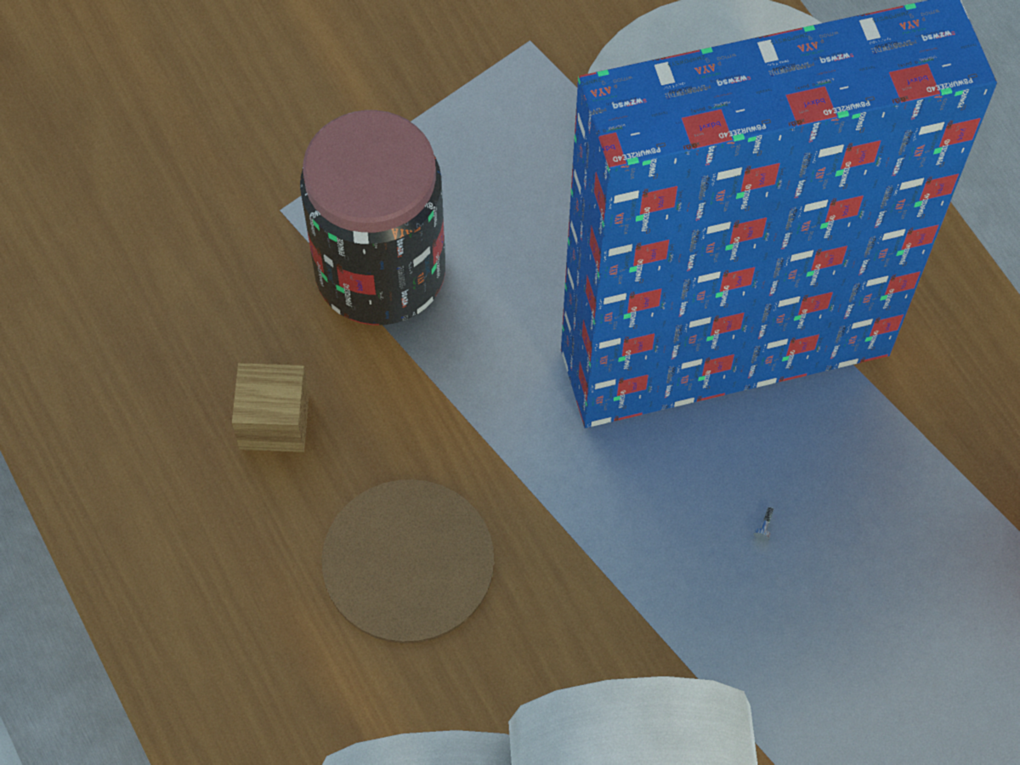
**Estimate the camera's range to the spot at pixel (x=604, y=103).**
About 0.956 m.

**camera to the jar at (x=374, y=217) distance pls**
About 1.123 m.

**How far away does the box at (x=762, y=204) sit from the point where this was shot?**
About 1.011 m.

**How far off is the bolt at (x=764, y=526) from whoever took this picture?**
About 1.172 m.

**I'd like to know the distance between the jar at (x=374, y=217) and the spot at pixel (x=238, y=135).**
About 0.210 m.

**Measure how far the box at (x=762, y=204) and the bolt at (x=764, y=526) are from each other.**
About 0.238 m.

